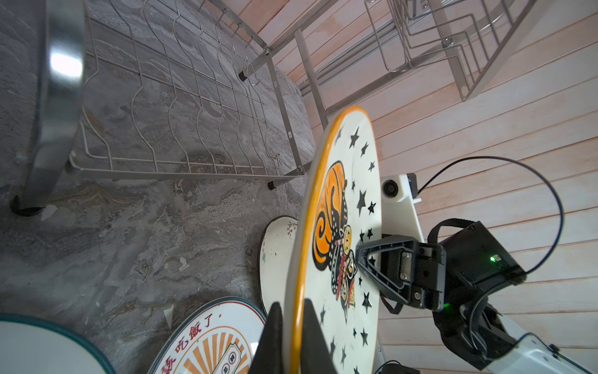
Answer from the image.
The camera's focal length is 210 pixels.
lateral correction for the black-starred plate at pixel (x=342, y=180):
Right
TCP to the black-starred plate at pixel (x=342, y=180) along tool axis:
68mm
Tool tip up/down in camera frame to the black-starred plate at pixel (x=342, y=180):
Up
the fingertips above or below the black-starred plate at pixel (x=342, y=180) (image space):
Below
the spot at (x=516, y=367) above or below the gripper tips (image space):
Below
